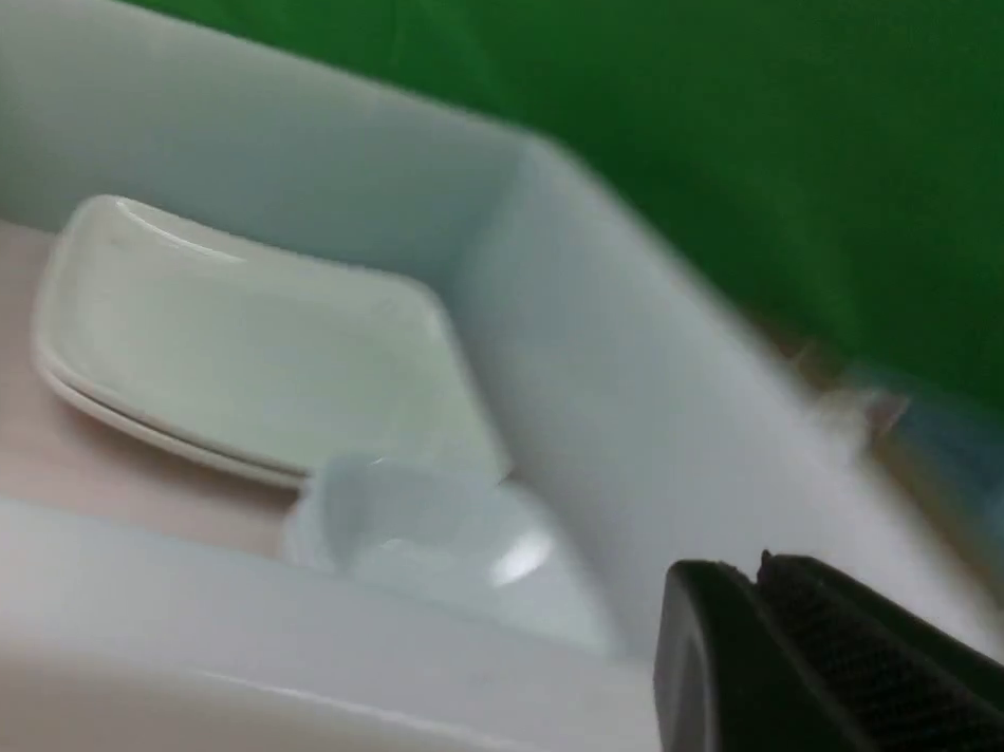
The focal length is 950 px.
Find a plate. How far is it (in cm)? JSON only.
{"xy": [276, 354], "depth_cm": 50.9}
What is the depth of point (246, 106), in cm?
56.2
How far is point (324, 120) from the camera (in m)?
0.573
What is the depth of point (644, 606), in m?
0.353
